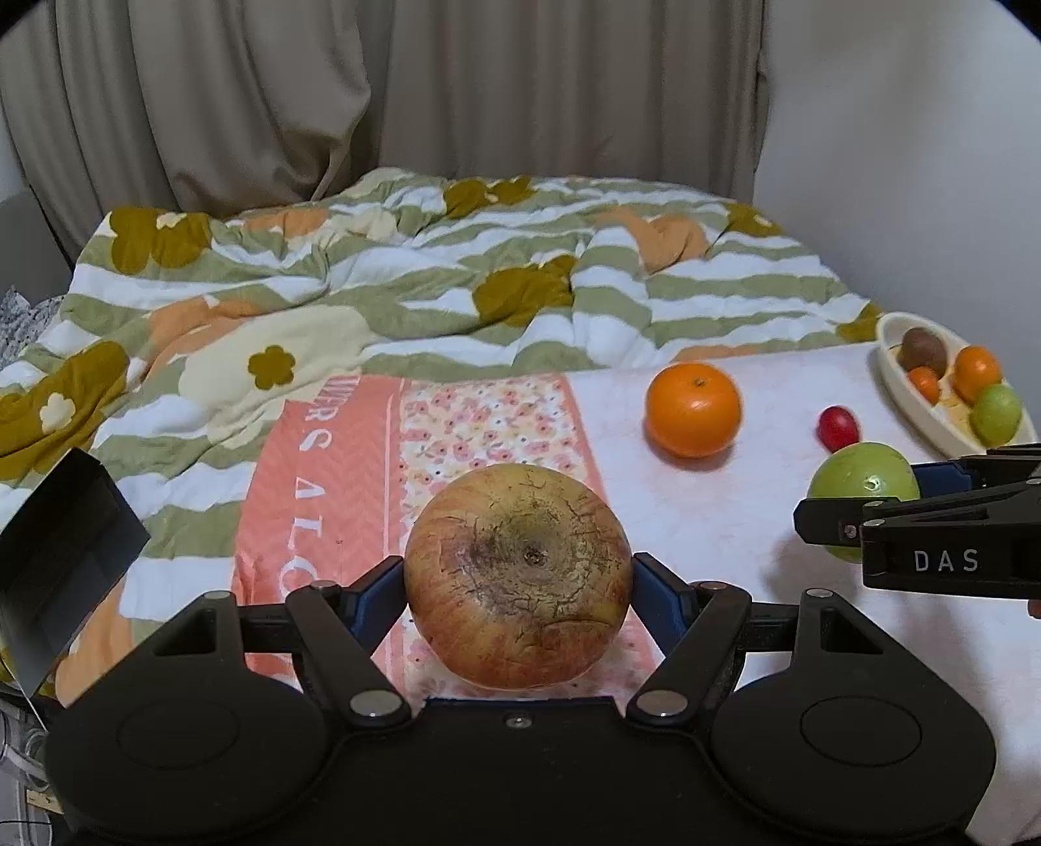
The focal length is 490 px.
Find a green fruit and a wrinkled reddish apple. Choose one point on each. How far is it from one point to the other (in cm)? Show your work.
Green fruit: pixel (869, 468), depth: about 16.3 cm
Wrinkled reddish apple: pixel (518, 562), depth: about 12.4 cm
Difference across the image: about 14.6 cm
Depth difference = 16.3 - 12.4 = 3.9 cm
Straight-line distance = sqrt(difference across the image^2 + depth difference^2) = sqrt(14.6^2 + 3.9^2) = 15.1 cm
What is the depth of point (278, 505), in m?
0.234
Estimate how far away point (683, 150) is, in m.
1.226
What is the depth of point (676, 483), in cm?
26.2
